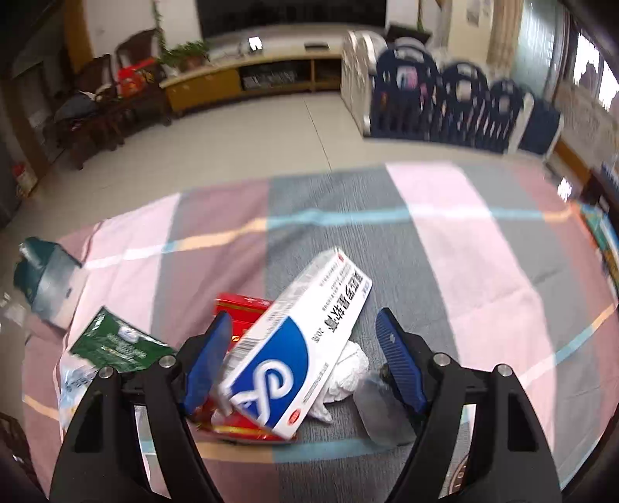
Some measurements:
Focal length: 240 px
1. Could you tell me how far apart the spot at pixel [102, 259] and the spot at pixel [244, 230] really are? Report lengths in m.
around 0.202 m
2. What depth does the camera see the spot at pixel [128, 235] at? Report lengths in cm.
around 24.1 cm
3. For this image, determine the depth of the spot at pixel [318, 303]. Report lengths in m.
around 0.142 m
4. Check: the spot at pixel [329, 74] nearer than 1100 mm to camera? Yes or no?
no
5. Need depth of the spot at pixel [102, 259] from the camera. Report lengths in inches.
around 8.7 in
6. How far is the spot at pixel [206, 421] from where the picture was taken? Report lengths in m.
around 0.093 m
